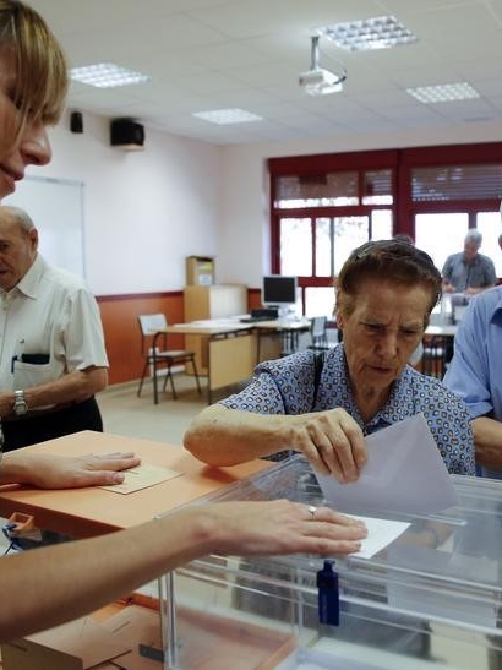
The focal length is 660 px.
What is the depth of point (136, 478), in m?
1.13
